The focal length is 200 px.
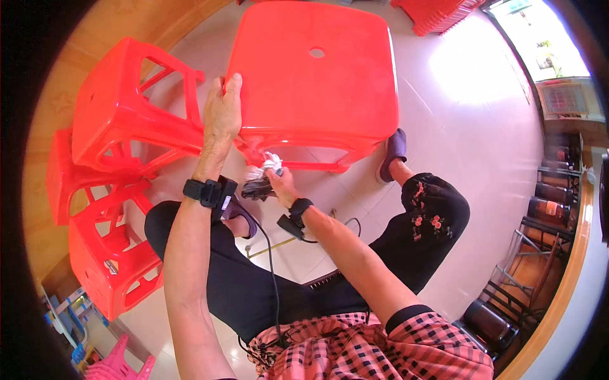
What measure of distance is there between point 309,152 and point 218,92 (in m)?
0.50

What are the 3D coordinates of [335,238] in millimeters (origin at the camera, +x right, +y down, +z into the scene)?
(31, 75, 354)

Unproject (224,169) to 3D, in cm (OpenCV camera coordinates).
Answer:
(-33.6, -10.2, 63.3)

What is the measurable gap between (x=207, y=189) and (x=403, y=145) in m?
0.71

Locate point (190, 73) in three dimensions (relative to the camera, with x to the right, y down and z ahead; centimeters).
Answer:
(-45.1, -44.0, 46.9)

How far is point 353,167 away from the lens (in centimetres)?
74.0

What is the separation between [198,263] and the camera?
203 mm

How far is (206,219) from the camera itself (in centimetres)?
23.0

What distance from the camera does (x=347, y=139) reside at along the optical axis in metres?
0.32

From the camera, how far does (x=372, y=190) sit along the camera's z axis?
2.511 feet

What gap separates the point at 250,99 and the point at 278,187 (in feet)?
0.80

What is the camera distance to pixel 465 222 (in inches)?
13.20

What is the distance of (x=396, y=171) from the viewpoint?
2.111 ft

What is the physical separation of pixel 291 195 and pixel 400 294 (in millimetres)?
311

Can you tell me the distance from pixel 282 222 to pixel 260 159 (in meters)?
0.20

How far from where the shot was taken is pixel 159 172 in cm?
59.8

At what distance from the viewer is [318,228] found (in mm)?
388
